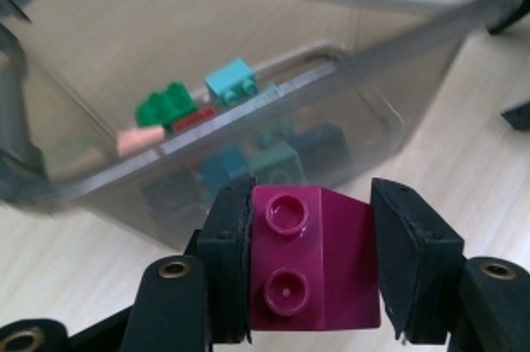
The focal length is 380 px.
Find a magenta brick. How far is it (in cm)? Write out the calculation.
Location: (315, 294)
Opposite edges: (315, 187), (315, 330)
Apparent size = 330 − 187 = 143 px
Actual size ≈ 3.4 cm
Distance = focal length × actual size ÷ apparent size = 380 × 3.4 ÷ 143 = 9.0 cm
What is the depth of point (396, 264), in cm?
8.7
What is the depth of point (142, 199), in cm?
16.1
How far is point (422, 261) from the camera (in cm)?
7.5
